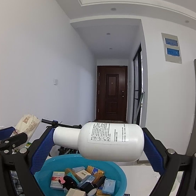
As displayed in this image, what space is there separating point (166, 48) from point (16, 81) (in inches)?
76.87

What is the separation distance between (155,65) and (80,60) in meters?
1.619

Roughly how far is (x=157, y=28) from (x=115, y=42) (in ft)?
4.618

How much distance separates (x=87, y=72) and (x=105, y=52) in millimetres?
1079

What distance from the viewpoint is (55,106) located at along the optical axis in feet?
4.626

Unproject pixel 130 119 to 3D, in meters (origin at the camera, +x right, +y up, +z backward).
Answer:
(1.045, -0.689, -3.365)

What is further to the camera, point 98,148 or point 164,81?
point 164,81

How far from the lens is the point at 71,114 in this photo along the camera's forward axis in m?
1.982

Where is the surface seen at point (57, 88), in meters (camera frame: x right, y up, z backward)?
(-0.571, 0.131, -1.468)

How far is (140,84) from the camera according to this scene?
2359 mm

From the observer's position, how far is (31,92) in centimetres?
93.2

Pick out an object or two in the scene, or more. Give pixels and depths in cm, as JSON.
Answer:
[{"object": "blue basin", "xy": [119, 188], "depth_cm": 25.8}, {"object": "white bottle", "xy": [111, 142], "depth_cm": 8.7}]

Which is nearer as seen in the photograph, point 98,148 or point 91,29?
point 98,148

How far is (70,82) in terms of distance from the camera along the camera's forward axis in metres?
1.874

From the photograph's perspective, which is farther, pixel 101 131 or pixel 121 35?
pixel 121 35

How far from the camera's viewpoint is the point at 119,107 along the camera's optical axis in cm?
415.6

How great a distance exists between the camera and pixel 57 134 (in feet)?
0.333

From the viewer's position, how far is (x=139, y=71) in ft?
7.829
